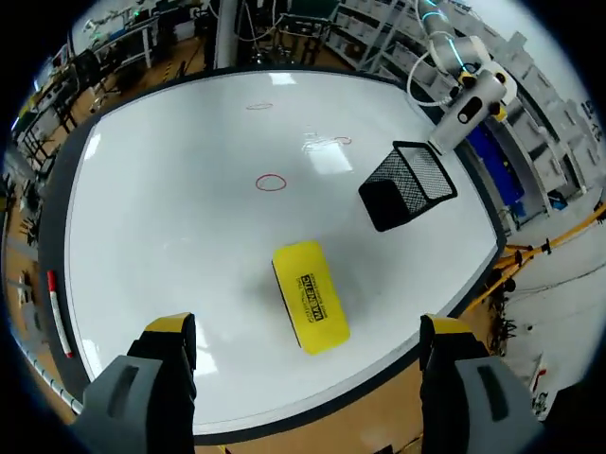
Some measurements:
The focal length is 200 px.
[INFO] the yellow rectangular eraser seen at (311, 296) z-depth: 181 mm.
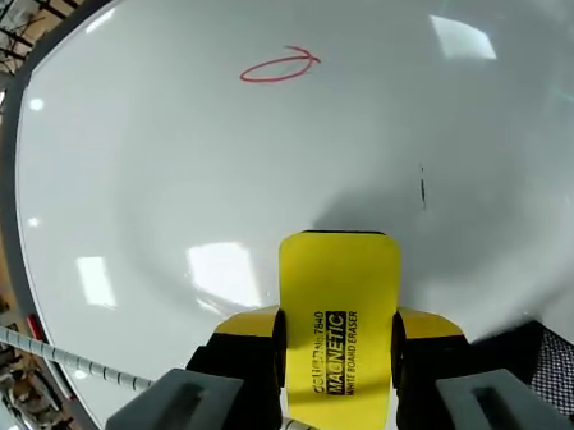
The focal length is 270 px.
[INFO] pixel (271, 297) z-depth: 156 mm.
